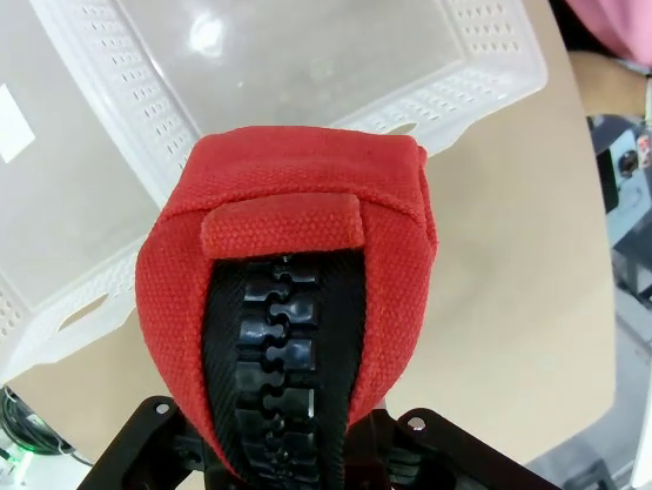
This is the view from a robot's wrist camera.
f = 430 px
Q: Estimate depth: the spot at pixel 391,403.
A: ~390 millimeters
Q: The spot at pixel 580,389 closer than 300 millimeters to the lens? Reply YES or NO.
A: NO
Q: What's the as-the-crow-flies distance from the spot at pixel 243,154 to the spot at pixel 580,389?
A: ~509 millimeters
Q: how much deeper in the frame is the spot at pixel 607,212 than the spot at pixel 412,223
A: ~789 millimeters
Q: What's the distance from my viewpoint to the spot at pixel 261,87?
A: ~257 millimeters
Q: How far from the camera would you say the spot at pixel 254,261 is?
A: ~74 millimeters
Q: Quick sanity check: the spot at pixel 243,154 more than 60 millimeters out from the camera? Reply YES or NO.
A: YES
